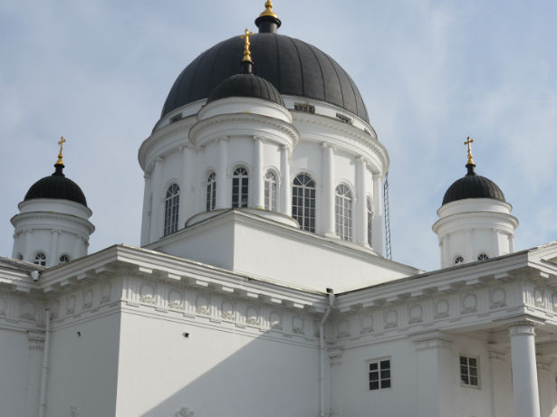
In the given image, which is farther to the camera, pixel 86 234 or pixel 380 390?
pixel 86 234

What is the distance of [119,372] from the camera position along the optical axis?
21482 millimetres

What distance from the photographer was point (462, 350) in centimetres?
2478

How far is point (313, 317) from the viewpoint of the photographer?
87.5 ft

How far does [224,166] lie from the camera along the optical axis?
97.6 feet

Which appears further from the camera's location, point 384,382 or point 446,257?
point 446,257

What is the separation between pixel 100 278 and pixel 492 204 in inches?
716

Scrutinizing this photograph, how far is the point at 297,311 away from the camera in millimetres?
26198

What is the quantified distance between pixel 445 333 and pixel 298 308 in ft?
15.0

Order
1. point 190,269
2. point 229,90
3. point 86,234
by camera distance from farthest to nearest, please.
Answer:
point 86,234
point 229,90
point 190,269

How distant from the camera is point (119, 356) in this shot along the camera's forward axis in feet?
70.8

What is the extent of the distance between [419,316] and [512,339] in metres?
2.91

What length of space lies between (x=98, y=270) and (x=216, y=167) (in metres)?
8.60

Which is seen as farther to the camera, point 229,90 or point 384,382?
point 229,90

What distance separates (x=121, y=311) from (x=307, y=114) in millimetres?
13183

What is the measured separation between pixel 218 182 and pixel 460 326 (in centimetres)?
1023

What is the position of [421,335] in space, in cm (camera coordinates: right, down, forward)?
(399, 353, 2417)

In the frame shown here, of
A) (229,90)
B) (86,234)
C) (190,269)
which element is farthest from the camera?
(86,234)

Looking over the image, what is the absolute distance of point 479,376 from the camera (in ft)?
82.6

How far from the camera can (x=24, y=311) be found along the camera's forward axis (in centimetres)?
2413

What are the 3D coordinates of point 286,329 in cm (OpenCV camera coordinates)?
(25, 359, 2585)

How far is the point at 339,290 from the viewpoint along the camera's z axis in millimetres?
28062
